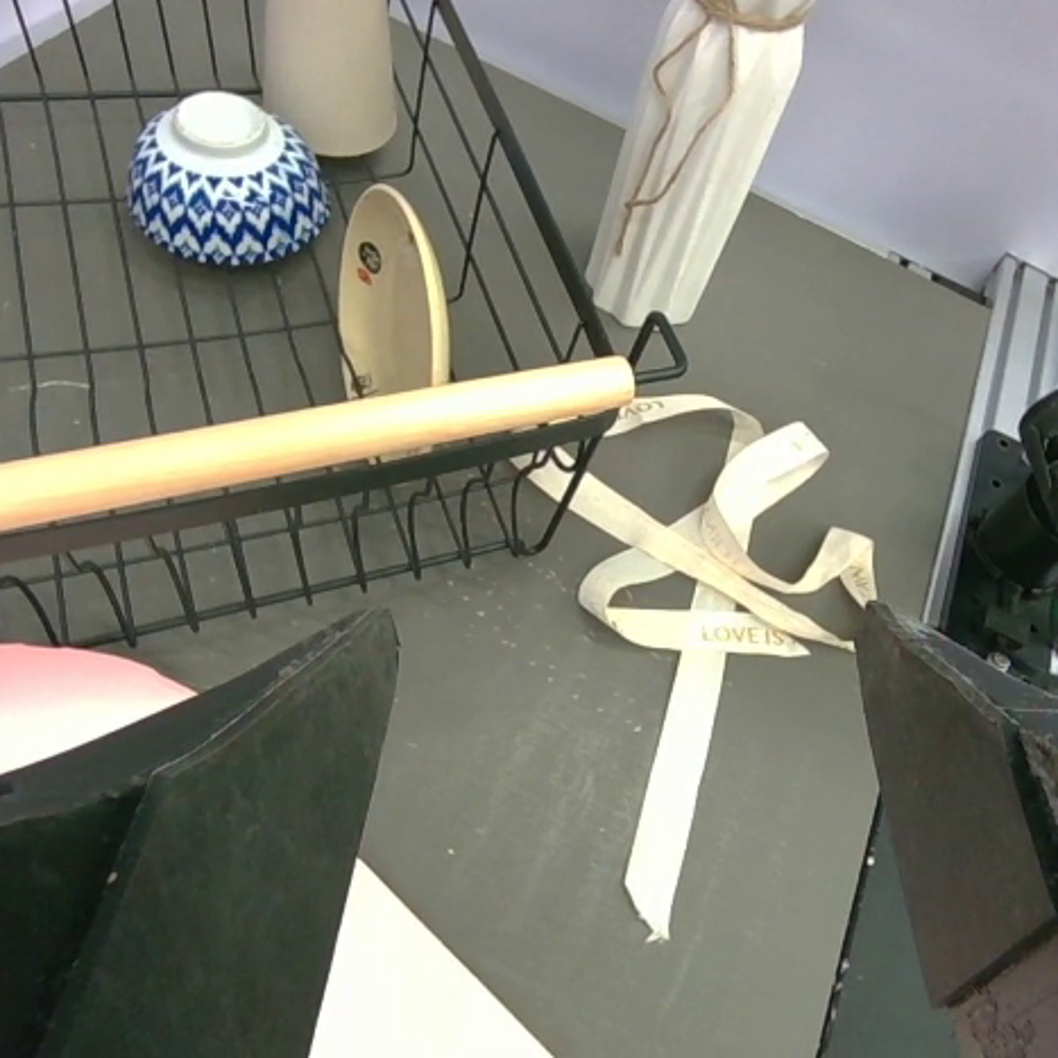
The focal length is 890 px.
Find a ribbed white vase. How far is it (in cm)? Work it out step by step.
Location: (698, 139)
Opposite edges: (635, 110), (762, 159)
Size in pixels = sqrt((762 - 635)^2 + (159 - 110)^2) = 136 px
Actual size: about 7.7 cm
Depth = focal length * actual size / size in pixels = 890 * 7.7 / 136 = 50.4 cm
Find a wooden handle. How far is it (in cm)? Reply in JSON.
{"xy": [3, 497], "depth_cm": 24.0}
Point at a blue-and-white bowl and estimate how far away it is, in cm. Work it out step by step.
Location: (225, 191)
Opposite edges: (130, 178), (320, 178)
Size in pixels = 320 - 130 = 190 px
Actual size: about 10.6 cm
Depth = focal length * actual size / size in pixels = 890 * 10.6 / 190 = 49.7 cm
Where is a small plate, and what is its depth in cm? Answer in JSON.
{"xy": [390, 282], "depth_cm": 47.3}
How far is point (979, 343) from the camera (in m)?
0.69
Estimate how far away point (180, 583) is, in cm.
39.7
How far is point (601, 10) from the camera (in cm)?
70.3
